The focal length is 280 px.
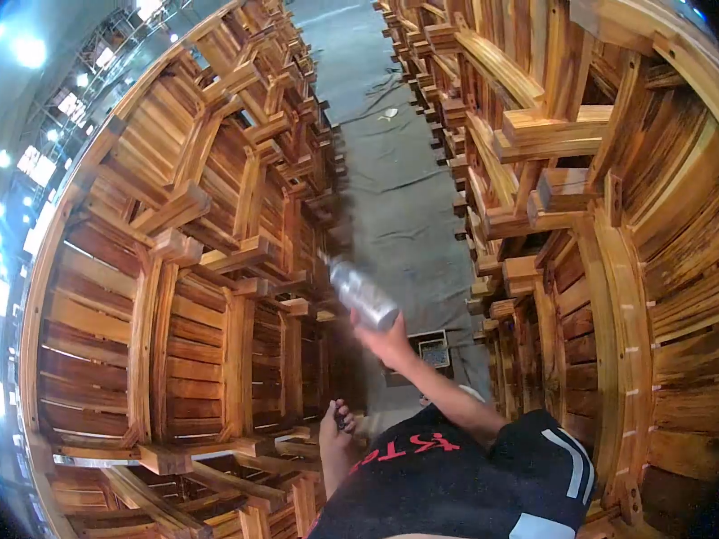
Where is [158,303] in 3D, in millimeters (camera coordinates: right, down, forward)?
(-439, 78, 486)

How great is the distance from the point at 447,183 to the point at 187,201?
1.71 meters

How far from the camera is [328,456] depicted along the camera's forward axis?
0.45 m

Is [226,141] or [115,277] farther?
[226,141]

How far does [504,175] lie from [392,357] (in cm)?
57.3

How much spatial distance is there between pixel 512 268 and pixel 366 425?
1163 millimetres

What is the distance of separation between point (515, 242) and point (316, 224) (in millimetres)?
980

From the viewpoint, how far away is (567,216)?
31.5 centimetres

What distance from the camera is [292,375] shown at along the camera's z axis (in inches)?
39.83

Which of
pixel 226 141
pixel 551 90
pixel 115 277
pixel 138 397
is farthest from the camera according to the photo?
pixel 226 141

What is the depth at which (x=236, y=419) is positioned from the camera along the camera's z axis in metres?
0.63

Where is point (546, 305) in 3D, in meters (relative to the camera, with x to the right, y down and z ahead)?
(0.420, 0.084, 0.516)

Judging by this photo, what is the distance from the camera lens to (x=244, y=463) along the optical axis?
2.671 feet

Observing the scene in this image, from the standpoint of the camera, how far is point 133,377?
37.7 centimetres

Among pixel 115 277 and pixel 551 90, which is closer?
pixel 551 90

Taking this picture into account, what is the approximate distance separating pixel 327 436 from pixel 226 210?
2.420ft

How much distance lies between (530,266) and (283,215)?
994 millimetres

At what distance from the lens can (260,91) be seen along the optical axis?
115.0 centimetres

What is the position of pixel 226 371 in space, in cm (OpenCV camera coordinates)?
(-36.6, 28.4, 66.4)

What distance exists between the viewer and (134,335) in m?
0.41

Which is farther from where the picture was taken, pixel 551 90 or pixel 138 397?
pixel 138 397

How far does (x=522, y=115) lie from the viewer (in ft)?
1.10

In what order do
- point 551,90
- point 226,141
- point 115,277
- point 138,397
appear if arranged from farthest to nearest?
point 226,141
point 115,277
point 138,397
point 551,90
